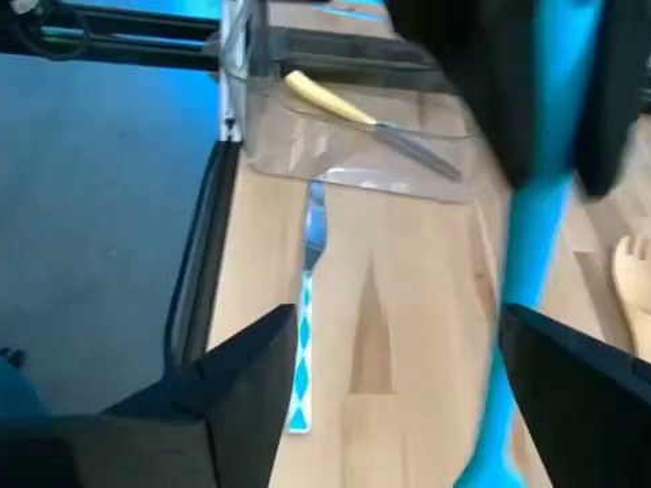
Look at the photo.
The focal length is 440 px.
- If this photo were printed as a transparency, would the blue handle @ (574, 42) appear on the right or left when viewed face-up? Answer in JSON.
- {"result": "right"}
- To slide the yellowish handle @ (308, 88) until it touches the blue handle @ (574, 42), which way, right or left, must the yellowish handle @ (308, 88) be pushed as seen in the image? Answer in JSON.
- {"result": "right"}
